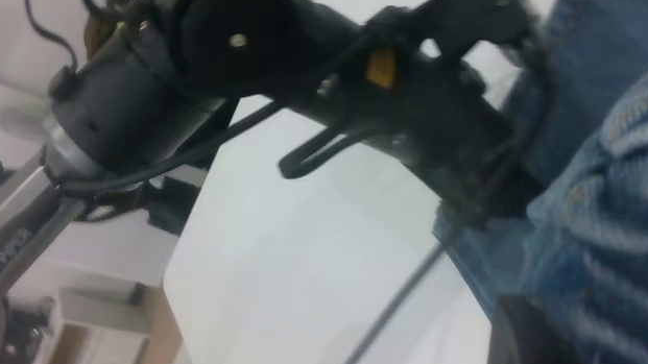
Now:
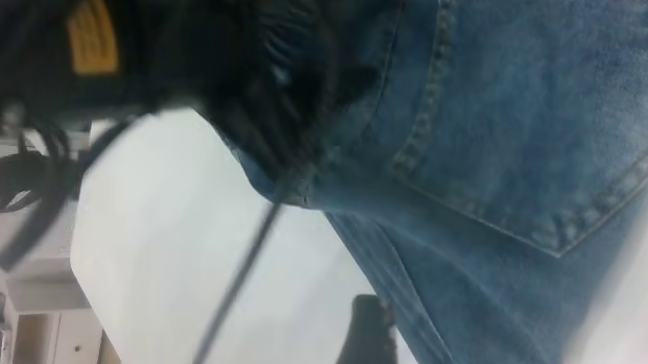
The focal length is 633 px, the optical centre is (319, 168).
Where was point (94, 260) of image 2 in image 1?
[193, 284]
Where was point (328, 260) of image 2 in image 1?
[469, 336]
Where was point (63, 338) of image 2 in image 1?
[98, 355]
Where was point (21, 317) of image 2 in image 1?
[65, 326]
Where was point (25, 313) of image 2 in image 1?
[71, 322]
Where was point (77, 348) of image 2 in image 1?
out of view
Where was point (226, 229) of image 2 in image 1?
[353, 284]
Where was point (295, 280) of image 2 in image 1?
[426, 348]
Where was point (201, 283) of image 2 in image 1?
[314, 330]
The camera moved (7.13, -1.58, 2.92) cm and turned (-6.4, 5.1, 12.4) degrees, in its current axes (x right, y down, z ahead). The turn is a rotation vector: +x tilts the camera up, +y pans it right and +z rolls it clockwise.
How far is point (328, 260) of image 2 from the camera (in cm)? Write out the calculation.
Match in image 1: (469, 336)
Lens distortion: small
With the camera's turn undone = (469, 336) rotated by (6.4, -5.1, -12.4) degrees = (432, 232)
Parallax in x = 432 - 328 = 104 px
Pixels from centre = 432 - 319 = 113 px
Depth = (focal length * move right - pixels from centre * move ahead) / parallax = (633 * 7.13 - 113 * 2.92) / 104 = (4513.29 - 329.96) / 104 = 4183.33 / 104 = 40.2 cm
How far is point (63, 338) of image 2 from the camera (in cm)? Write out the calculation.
Match in image 1: (98, 355)
Lens distortion: small
With the camera's turn undone = (98, 355) rotated by (6.4, -5.1, -12.4) degrees = (79, 334)
Parallax in x = 79 - 63 = 16 px
Pixels from centre = 79 - 319 = -240 px
Depth = (focal length * move right - pixels from centre * move ahead) / parallax = (633 * 7.13 - (-240) * 2.92) / 16 = (4513.29 - (-700.8)) / 16 = 5214.09 / 16 = 325.9 cm
